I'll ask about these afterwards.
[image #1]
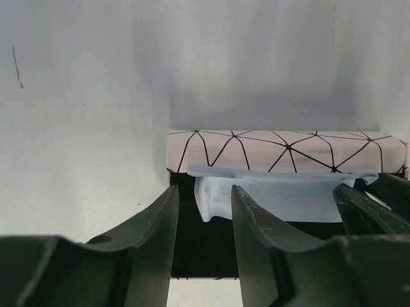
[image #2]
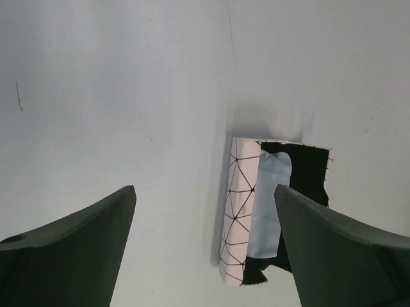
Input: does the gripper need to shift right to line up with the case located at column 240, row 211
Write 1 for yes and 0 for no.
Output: 1
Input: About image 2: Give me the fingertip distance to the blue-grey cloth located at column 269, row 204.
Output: 15.7 cm
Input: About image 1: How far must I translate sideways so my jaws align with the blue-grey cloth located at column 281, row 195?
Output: Right by 5.9 cm
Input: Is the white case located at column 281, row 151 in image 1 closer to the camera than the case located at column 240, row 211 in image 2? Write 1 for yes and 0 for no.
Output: 1
